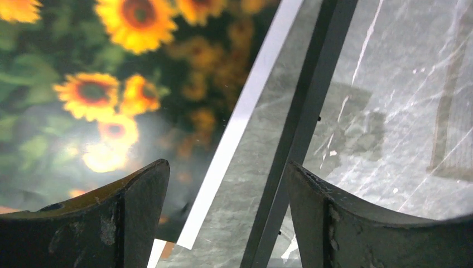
What advance is still needed to bring the fingertips level with the black frame bar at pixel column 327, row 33? Report lengths in meters. Format: JSON
Answer: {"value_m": 0.134}
Need to know: does aligning with the black frame bar require a leftward move of the jaws? Format: JSON
Answer: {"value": false}
